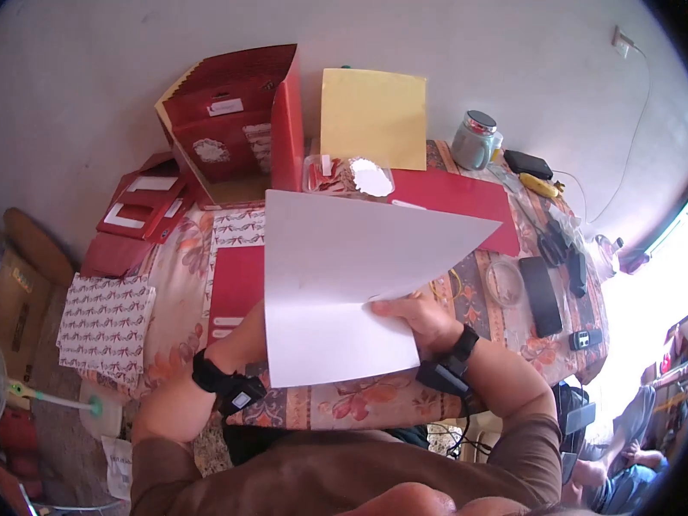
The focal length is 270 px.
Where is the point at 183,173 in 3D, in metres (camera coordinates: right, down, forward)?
(-0.351, -0.187, 0.486)

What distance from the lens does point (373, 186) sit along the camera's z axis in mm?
446

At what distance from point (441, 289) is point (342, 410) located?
9.19 inches

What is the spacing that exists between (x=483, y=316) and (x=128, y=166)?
35.35 inches

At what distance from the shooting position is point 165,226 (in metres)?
0.419

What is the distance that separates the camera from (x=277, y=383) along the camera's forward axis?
0.242m

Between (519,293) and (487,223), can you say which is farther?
(519,293)

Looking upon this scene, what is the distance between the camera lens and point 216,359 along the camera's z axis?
0.272 meters

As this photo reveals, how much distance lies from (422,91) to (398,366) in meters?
0.516

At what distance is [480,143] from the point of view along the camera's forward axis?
47.9 cm

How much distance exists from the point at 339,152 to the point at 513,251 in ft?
1.286

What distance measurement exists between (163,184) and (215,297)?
30.2 cm

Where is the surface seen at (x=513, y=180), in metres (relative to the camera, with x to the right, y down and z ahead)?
(0.423, -0.186, 0.536)

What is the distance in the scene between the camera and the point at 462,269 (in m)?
0.417

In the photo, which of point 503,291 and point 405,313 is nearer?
point 405,313

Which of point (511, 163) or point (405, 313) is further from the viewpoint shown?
point (511, 163)

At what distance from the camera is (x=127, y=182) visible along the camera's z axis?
0.475 metres

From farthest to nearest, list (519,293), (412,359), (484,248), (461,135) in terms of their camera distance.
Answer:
(461,135) > (484,248) > (519,293) > (412,359)

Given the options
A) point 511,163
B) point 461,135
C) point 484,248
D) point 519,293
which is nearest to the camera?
point 519,293

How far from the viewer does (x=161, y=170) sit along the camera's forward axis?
48.9 centimetres

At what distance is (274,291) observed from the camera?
0.254 metres

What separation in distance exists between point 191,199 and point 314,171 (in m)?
0.257

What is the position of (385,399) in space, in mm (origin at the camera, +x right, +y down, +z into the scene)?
(59, 192, 323)
